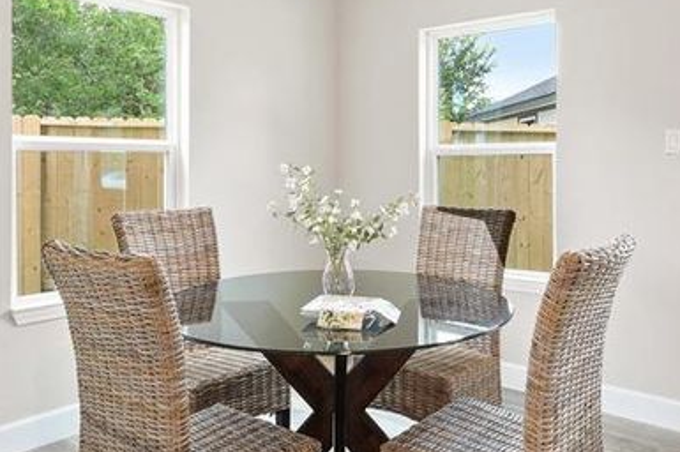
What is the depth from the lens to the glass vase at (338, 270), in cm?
227.9
